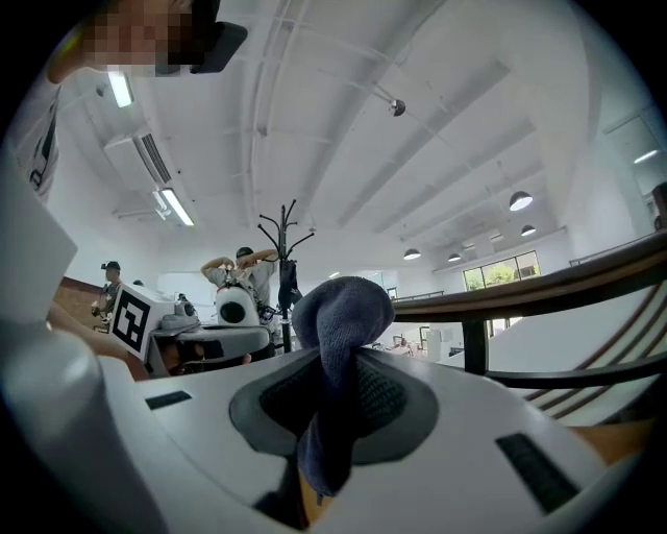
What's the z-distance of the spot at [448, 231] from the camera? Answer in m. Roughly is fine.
Approx. 6.4 m.
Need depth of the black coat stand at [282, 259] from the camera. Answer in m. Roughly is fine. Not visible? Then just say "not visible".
Approx. 1.0 m.
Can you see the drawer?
Nope.
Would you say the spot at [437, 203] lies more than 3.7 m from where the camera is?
Yep.
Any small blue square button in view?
Nope.
